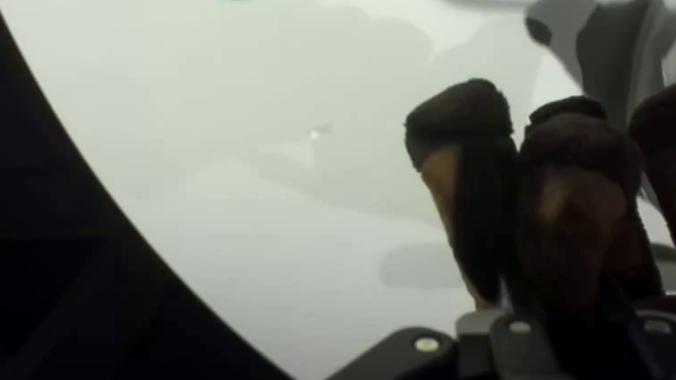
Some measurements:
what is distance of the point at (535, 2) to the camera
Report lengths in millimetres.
Approximately 301 mm.
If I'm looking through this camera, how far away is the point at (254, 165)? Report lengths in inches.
About 17 in from the camera.
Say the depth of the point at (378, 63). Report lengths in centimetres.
Depth: 35 cm.
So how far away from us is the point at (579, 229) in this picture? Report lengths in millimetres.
Roughly 134 mm from the viewpoint.
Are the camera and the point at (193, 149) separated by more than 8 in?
Yes.
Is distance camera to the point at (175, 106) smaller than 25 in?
Yes.
